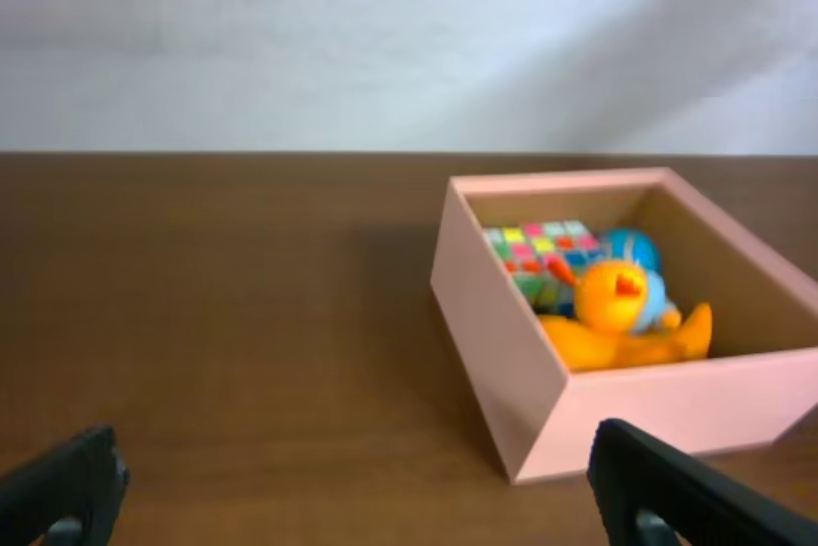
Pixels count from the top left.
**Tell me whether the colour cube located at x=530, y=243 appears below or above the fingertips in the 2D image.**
above

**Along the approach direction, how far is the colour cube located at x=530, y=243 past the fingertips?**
about 28.9 centimeters

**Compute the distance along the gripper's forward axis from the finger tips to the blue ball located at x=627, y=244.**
about 28.8 centimeters

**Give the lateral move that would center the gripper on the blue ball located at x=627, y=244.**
21.1 centimeters to the right

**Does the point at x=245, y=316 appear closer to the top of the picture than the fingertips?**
yes

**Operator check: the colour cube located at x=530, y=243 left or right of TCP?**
right

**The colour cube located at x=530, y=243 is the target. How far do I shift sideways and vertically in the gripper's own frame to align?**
13.4 centimeters to the right, 7.7 centimeters down

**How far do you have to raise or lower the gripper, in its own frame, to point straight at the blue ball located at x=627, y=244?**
7.8 centimeters down

